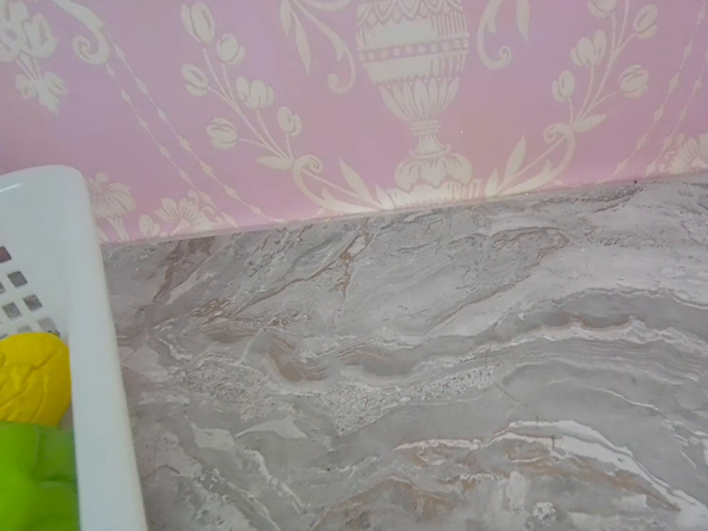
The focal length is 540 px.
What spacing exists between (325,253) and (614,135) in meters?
0.247

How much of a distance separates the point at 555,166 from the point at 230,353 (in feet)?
0.941

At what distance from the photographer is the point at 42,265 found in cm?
30.1

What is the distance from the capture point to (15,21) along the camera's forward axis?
1.448 feet

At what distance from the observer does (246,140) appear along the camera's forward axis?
46.2 centimetres

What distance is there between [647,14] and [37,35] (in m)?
0.428

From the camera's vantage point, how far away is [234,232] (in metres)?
0.467

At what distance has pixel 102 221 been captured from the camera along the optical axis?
524 millimetres

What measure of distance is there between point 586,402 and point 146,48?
37.7cm

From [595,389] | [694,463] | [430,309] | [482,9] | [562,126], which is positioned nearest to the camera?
[694,463]

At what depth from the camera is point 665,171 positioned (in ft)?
1.387

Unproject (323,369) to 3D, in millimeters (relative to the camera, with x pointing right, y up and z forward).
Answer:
(-14, -57, 317)

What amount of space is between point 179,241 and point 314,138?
0.435 ft

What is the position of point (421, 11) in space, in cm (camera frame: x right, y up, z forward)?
(5.1, 16.5, 39.0)

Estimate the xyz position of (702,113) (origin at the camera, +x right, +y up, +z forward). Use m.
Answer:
(0.279, 0.115, 0.393)

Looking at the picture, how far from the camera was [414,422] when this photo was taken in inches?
10.57

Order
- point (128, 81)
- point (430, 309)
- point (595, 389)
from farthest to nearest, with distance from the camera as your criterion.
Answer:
point (128, 81), point (430, 309), point (595, 389)

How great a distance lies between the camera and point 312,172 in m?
0.470

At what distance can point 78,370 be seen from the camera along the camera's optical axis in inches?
7.91

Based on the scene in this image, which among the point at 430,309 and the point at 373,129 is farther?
the point at 373,129

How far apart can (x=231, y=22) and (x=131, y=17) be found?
67 mm

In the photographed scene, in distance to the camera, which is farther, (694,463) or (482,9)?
(482,9)

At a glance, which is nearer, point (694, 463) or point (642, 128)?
point (694, 463)
